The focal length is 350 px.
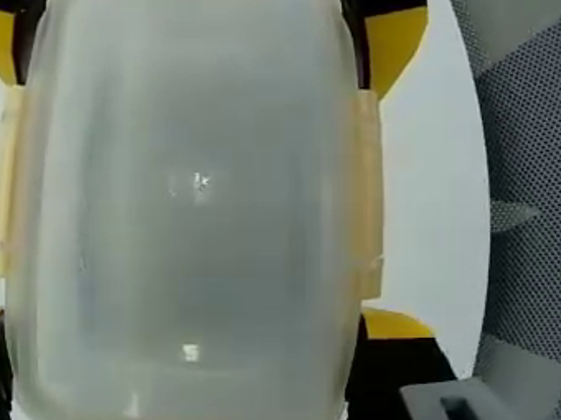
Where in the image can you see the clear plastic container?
(188,196)

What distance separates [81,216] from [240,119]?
3.40 inches

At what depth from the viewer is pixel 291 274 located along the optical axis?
164mm

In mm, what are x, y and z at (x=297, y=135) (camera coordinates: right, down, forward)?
(9, -34, 162)

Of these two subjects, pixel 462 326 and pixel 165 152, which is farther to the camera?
pixel 462 326

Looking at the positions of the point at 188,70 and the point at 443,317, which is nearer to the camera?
the point at 188,70

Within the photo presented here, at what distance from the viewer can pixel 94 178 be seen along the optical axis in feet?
0.459

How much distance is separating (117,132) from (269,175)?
73 millimetres

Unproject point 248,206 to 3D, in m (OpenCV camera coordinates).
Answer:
(-0.015, -0.002, 0.161)

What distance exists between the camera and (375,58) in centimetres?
9.7

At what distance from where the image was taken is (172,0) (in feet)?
0.470

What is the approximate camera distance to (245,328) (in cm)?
16.1

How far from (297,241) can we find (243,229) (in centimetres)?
2.6

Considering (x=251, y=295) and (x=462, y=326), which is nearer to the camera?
(x=251, y=295)

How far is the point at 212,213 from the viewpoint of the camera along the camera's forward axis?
0.158 metres

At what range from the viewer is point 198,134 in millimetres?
154

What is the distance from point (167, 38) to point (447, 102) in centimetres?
16.8

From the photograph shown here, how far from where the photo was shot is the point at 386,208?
0.180m
